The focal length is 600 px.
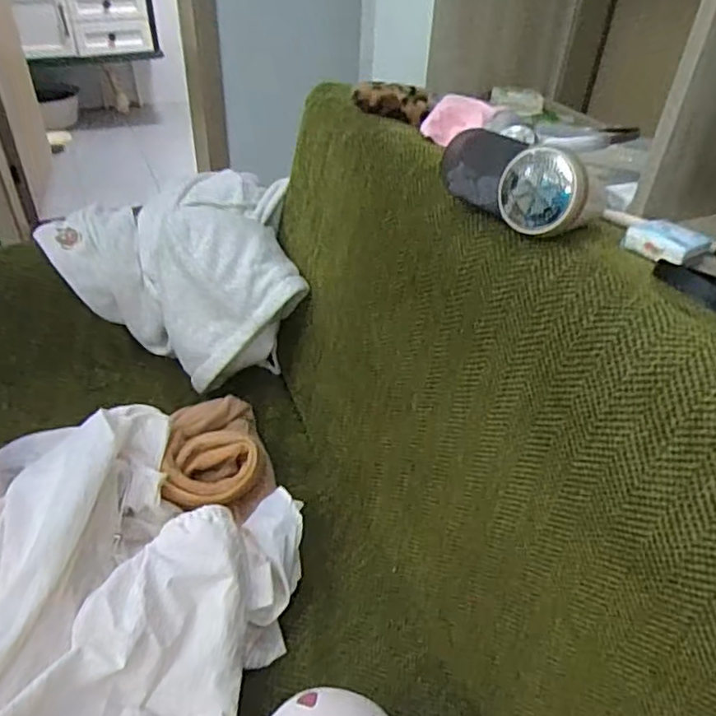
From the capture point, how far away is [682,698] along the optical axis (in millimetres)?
410

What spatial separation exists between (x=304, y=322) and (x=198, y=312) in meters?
0.17

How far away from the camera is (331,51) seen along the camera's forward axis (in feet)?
6.44

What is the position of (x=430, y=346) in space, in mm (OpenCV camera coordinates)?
(77, -12, 636)

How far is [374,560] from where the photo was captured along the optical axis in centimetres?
75.7

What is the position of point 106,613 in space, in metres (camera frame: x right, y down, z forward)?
(-0.238, 0.241, 0.571)

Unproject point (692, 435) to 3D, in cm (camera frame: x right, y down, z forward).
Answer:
(21.9, 5.1, 39.6)

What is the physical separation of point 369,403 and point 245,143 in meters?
1.50

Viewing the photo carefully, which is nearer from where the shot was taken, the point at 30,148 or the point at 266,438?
the point at 266,438

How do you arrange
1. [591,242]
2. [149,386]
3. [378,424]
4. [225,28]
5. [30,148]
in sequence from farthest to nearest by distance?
[30,148] → [225,28] → [149,386] → [378,424] → [591,242]

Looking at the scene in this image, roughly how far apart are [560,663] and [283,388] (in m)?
0.62

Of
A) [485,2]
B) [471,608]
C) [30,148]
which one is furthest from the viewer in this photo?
[30,148]

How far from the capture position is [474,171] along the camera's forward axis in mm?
556

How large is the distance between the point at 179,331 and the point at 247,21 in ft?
4.51

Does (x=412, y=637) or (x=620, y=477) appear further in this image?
(x=412, y=637)

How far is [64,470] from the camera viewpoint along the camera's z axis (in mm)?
691

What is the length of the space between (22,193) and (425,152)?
1810mm

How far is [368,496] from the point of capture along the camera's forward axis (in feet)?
2.61

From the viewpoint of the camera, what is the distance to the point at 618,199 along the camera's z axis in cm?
62.7

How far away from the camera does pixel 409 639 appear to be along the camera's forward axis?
0.69m

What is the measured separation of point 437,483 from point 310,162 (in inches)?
19.23

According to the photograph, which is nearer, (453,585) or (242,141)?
(453,585)

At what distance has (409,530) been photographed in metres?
0.71
